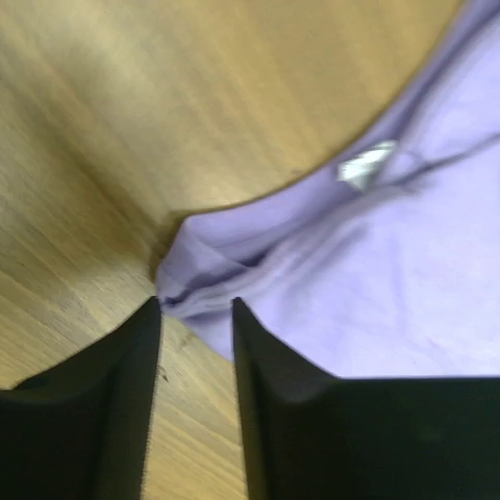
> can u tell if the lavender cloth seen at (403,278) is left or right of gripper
right
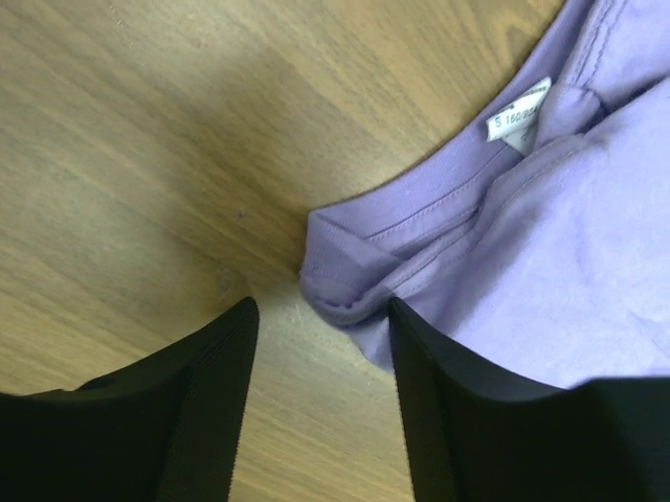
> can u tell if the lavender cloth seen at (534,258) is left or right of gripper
right
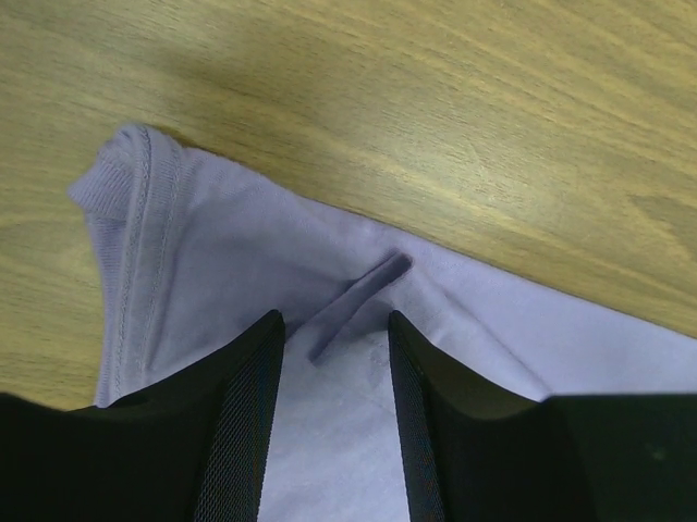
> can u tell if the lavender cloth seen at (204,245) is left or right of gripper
left
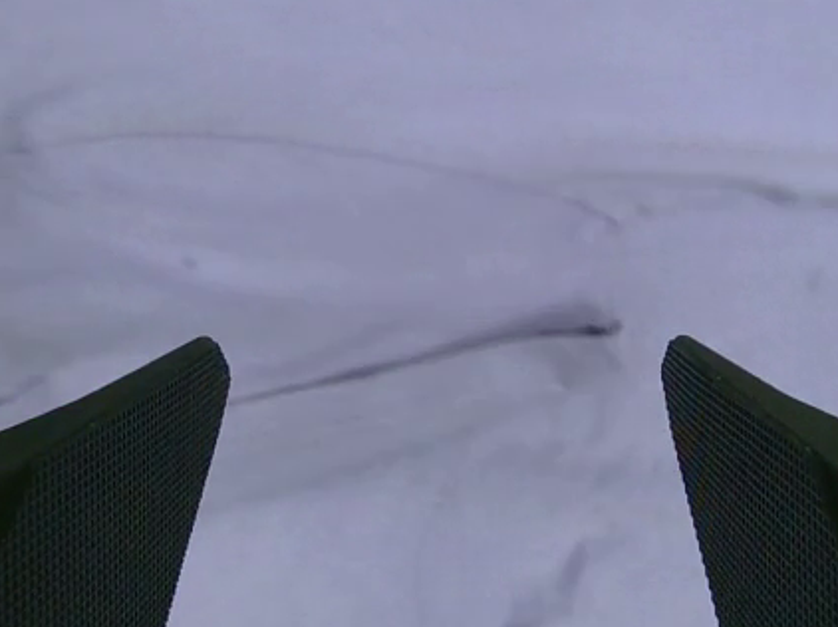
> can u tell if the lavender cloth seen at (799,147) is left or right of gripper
right
